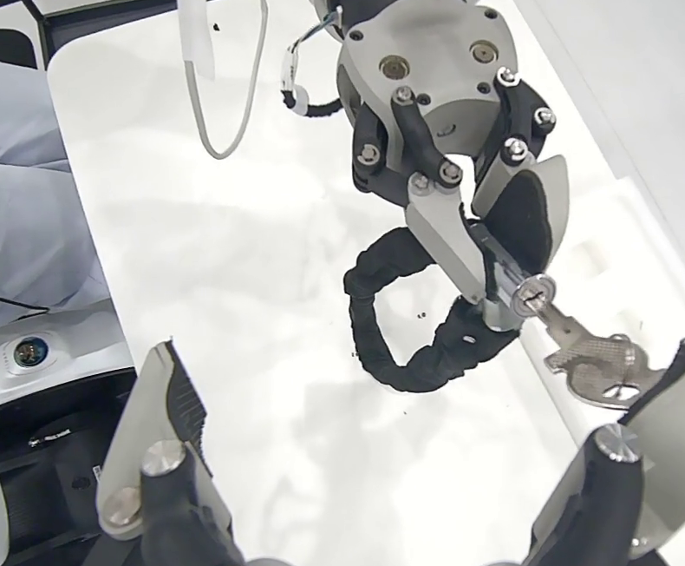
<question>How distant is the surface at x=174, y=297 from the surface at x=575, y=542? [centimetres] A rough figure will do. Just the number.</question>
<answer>45</answer>
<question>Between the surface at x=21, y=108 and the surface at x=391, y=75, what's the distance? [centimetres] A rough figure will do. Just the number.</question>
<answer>63</answer>
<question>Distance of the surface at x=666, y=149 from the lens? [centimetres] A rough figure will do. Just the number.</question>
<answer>117</answer>
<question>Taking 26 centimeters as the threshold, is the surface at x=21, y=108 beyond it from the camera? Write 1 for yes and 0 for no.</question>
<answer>1</answer>
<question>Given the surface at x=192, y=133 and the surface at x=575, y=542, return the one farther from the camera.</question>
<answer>surface at x=192, y=133</answer>
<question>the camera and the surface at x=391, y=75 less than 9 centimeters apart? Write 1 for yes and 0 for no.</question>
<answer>0</answer>
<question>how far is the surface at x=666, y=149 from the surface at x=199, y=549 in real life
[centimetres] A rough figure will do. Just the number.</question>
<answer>158</answer>
